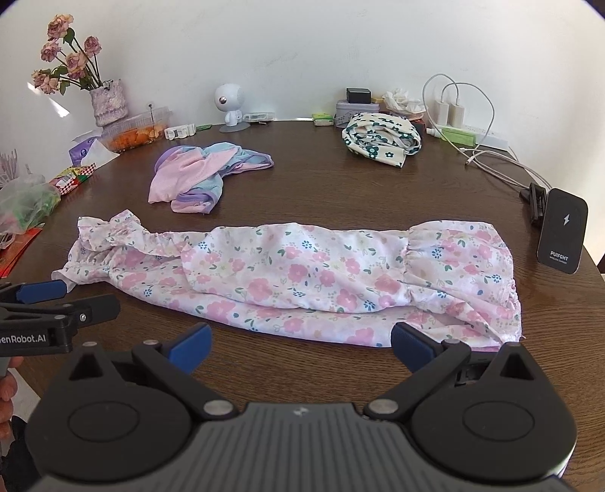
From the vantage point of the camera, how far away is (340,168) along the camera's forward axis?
1.486ft

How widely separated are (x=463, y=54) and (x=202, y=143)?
699 mm

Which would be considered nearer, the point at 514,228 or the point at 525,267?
the point at 525,267

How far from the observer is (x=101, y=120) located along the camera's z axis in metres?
0.709

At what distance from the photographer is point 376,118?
0.493m

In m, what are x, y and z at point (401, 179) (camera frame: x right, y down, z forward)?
(0.156, -0.121, 0.415)

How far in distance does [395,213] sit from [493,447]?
332 mm

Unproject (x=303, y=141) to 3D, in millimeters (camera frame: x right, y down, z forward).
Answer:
(2, -246, 570)

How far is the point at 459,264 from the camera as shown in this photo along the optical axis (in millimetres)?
229

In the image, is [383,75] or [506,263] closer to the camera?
[506,263]

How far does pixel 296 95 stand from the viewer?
677 millimetres

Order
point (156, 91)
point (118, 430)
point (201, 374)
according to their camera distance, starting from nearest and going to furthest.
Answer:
point (118, 430) < point (201, 374) < point (156, 91)

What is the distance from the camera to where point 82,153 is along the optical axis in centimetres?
66.0

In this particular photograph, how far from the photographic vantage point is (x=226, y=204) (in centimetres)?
38.5

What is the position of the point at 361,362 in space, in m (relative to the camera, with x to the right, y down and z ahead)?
(0.045, 0.080, 0.200)

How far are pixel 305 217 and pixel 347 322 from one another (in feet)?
0.573

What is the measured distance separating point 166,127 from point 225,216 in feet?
2.050

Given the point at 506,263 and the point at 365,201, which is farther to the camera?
the point at 365,201

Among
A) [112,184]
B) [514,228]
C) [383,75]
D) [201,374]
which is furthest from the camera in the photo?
[383,75]

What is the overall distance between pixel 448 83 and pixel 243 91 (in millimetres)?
558

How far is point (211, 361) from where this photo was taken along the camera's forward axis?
0.675 ft

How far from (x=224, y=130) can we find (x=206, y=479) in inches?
30.90

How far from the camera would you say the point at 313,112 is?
2.289ft
